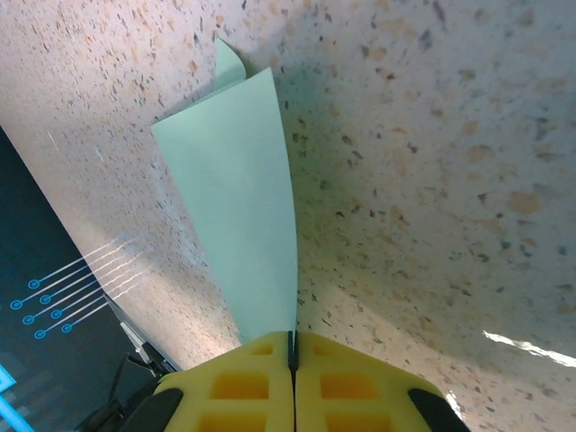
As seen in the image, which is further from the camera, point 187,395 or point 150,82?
point 150,82

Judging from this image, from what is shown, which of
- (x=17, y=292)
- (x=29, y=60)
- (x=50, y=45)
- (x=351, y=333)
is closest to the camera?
(x=351, y=333)

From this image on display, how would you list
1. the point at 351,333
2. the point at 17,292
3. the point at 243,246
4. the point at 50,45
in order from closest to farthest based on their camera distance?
1. the point at 351,333
2. the point at 243,246
3. the point at 50,45
4. the point at 17,292

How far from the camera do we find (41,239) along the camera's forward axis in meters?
0.642

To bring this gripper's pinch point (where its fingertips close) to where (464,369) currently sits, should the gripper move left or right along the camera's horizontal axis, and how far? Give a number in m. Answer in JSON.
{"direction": "right", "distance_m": 0.041}

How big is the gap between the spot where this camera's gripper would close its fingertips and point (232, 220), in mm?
55

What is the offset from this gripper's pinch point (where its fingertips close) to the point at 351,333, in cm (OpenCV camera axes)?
(1.8, 0.2, 1.9)

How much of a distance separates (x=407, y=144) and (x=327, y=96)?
0.065ft

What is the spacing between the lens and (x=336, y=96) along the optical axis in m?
0.071

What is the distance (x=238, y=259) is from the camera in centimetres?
14.4

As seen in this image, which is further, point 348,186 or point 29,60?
point 29,60

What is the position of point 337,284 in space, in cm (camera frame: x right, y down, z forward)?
(1.4, 1.9, 10.4)

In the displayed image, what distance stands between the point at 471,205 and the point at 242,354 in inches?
2.15

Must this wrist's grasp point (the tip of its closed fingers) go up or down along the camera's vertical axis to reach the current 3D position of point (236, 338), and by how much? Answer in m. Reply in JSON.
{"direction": "down", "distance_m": 0.035}

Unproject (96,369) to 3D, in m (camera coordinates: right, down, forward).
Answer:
(-0.406, 0.316, 0.735)

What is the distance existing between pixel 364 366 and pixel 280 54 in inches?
2.66

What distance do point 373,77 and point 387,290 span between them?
0.169 feet

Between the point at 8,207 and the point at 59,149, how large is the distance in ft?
1.370

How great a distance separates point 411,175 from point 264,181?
45mm

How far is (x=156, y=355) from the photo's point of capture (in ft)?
1.754

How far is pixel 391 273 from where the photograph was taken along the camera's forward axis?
0.279ft

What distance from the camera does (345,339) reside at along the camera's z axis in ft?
0.383

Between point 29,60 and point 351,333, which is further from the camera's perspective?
point 29,60

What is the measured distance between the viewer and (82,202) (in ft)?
1.149

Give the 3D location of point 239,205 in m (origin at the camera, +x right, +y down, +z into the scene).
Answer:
(-0.017, -0.005, 0.119)

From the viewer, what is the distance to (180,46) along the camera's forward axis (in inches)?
3.96

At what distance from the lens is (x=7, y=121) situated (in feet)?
1.491
